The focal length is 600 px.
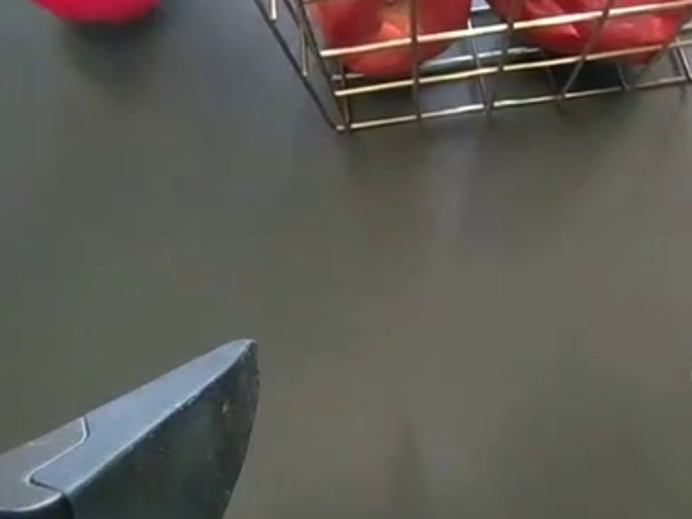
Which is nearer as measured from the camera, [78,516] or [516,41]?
[78,516]

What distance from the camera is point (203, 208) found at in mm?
254

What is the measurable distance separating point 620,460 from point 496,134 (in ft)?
0.44

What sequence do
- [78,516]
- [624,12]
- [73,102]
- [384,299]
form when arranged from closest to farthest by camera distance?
1. [78,516]
2. [624,12]
3. [384,299]
4. [73,102]

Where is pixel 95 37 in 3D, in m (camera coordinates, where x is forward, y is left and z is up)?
(0.299, 0.113, 0.102)

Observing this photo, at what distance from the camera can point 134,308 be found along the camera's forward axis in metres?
0.24

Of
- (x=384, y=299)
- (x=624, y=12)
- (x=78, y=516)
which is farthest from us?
(x=384, y=299)

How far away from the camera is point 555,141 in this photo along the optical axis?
23.9 cm

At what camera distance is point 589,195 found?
22.8cm

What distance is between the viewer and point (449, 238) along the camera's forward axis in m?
0.23

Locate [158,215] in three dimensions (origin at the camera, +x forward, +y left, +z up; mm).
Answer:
(256, 74, 17)

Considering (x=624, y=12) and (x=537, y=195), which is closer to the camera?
(x=624, y=12)

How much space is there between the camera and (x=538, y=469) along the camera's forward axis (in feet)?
0.63

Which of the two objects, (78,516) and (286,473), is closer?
(78,516)

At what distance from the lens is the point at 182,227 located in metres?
0.25

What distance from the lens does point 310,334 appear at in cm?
22.6

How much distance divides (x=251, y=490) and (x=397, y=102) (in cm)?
16.2

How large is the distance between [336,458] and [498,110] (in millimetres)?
153

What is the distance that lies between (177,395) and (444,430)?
0.14 m

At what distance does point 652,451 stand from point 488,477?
56 millimetres

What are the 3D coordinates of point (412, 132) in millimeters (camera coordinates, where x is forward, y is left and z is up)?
(252, -28, 53)

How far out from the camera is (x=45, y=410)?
0.762 ft

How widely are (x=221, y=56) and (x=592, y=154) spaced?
0.17 meters
